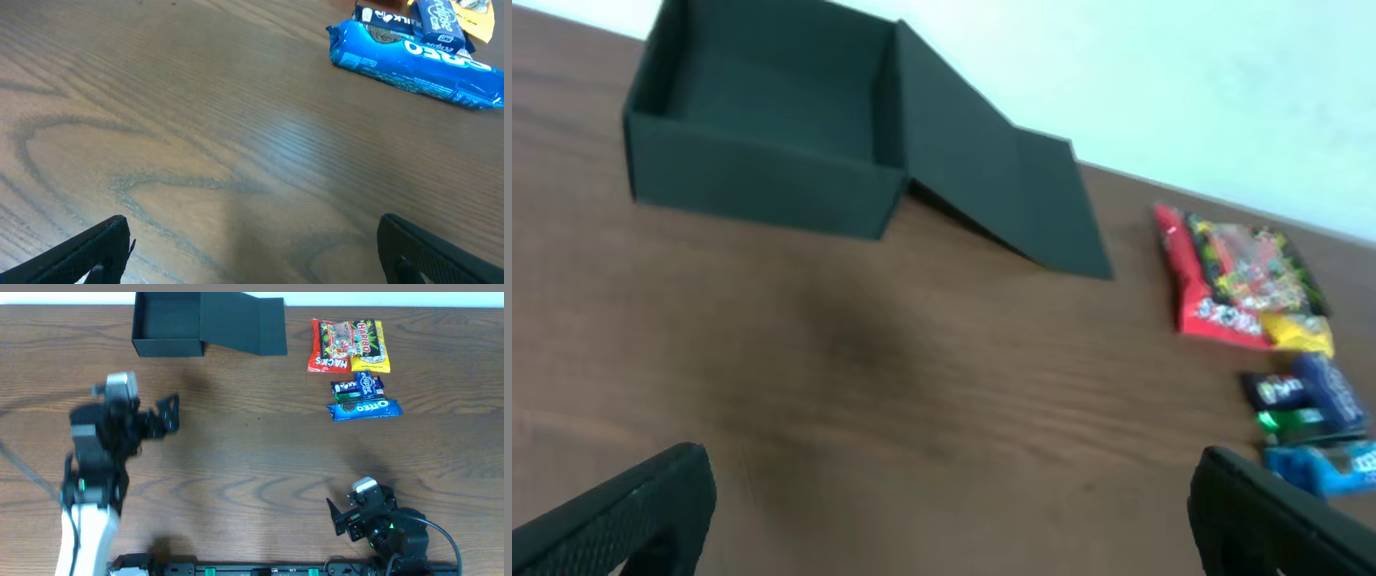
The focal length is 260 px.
Depth of the Oreo pack located at <413, 66> from the viewer? Use centimeters. Tell me briefly.
That's 23.7 cm.
Is the Oreo pack located at <413, 66> leftward or rightward of the gripper? Tell me briefly.
The answer is right.
In its own camera frame, must the tool tip rise or drop to point straight at the Oreo pack located at <413, 66>? Tell me briefly.
The gripper should go up.
